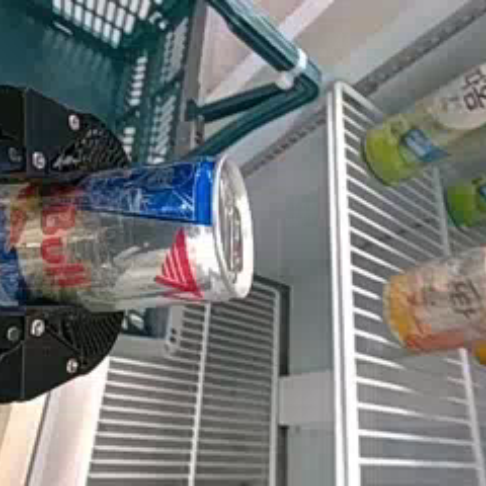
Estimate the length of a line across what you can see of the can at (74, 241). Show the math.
Real span ≈ 4.2 cm
Opposite edges: (69, 185), (80, 304)
Span in pixels = sqrt((80 - 69)^2 + (304 - 185)^2) = 120 px
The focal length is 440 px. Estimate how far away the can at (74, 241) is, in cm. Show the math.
Distance from the camera = focal length * real span / span in pixels = 440 * 4.2 / 120 = 15.4 cm
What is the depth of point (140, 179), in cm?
14.9
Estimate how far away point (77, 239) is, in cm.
14.6
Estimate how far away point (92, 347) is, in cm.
16.1
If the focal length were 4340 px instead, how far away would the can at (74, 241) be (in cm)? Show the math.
Distance from the camera = focal length * real span / span in pixels = 4340 * 4.2 / 120 = 151.9 cm
